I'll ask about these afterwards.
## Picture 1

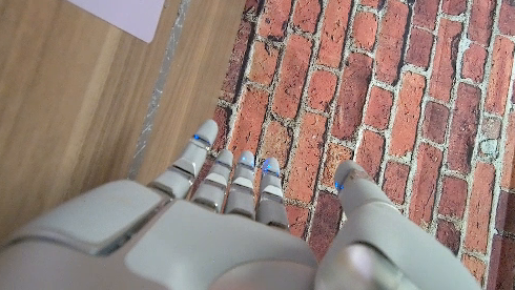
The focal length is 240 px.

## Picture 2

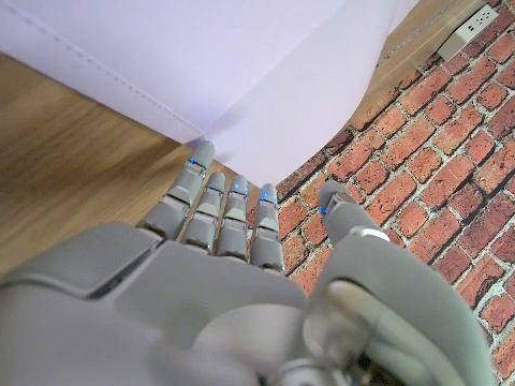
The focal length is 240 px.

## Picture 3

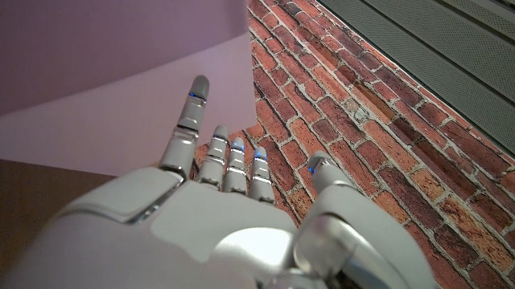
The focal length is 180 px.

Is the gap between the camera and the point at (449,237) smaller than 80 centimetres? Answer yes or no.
Yes
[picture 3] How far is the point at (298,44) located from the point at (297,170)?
54.7 centimetres
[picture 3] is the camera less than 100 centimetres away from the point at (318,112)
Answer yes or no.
Yes
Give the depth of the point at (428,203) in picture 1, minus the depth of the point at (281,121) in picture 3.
-16.5 centimetres
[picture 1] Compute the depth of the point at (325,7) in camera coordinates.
55.9 centimetres
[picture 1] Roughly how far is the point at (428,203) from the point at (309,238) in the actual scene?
28.3 centimetres
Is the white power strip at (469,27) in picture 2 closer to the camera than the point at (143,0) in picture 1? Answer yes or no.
No
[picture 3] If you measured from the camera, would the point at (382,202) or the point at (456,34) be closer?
The point at (382,202)
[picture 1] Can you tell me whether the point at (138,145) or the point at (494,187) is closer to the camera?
The point at (138,145)
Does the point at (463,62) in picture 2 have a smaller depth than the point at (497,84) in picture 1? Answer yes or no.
No
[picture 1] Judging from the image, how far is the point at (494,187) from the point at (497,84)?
22.9 centimetres
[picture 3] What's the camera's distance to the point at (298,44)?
80.9 centimetres
